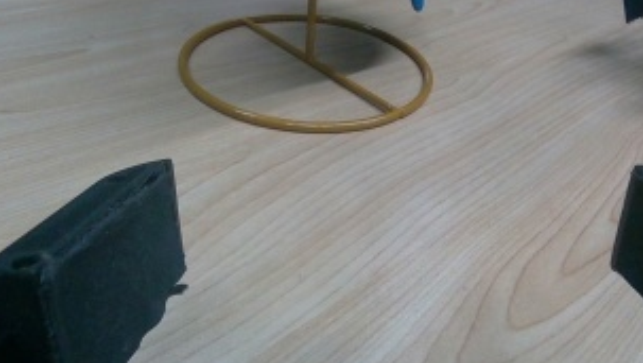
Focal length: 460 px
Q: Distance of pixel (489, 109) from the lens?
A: 10.8 inches.
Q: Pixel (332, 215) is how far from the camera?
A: 7.6 inches.
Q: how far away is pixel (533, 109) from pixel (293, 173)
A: 6.5 inches.
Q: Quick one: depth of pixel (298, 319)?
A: 6.1 inches.
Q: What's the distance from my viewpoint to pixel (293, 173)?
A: 8.4 inches.
